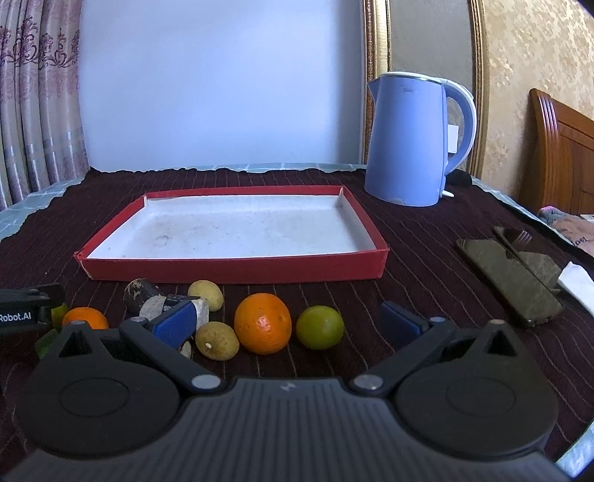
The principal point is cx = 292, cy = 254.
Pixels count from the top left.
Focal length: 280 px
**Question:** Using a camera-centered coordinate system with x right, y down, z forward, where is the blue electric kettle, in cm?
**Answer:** (21.2, -16.3, 41.4)

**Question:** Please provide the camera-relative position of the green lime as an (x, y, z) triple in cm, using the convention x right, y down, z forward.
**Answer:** (2.2, 6.2, 18.0)

